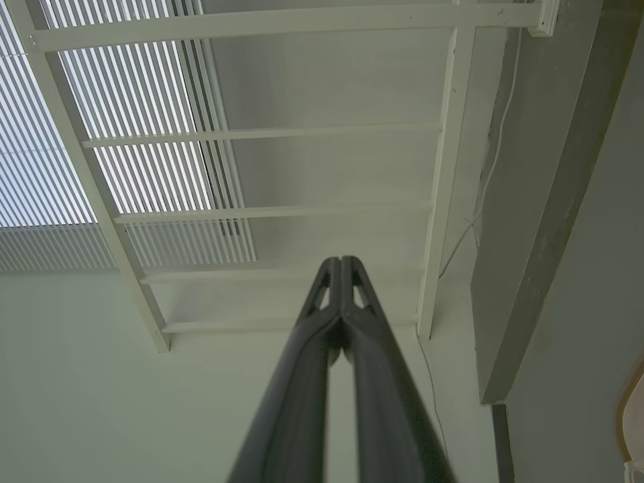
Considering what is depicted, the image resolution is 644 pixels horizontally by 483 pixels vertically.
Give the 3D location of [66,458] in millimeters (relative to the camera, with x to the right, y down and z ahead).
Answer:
(-784, 667, 989)

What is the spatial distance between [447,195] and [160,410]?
3.442 ft

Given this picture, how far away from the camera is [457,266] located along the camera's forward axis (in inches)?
41.65

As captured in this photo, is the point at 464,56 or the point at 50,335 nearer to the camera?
the point at 464,56

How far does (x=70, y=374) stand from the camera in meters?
1.079

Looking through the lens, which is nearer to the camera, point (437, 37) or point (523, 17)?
point (523, 17)

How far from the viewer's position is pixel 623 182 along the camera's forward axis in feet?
1.698

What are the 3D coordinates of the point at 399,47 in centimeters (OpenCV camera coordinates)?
(19.6, -49.1, 81.7)

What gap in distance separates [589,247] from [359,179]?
0.599 m

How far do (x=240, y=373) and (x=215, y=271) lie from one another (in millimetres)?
334

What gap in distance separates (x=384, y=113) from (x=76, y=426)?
1335 millimetres

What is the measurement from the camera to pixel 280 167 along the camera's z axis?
0.996 m

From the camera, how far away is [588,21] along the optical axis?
483mm

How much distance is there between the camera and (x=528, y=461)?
0.842 meters

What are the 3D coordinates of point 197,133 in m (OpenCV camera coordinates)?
(-0.305, -0.264, 0.811)

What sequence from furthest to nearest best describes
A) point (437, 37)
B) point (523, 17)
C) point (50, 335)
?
point (50, 335)
point (437, 37)
point (523, 17)

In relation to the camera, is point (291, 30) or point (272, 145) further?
point (272, 145)

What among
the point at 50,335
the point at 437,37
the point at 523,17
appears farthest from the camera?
the point at 50,335

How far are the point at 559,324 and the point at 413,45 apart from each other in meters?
0.747

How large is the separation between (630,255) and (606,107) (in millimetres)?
250

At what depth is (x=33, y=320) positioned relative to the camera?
115.1 cm

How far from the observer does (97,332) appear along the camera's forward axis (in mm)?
1124

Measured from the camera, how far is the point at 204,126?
82.4 centimetres
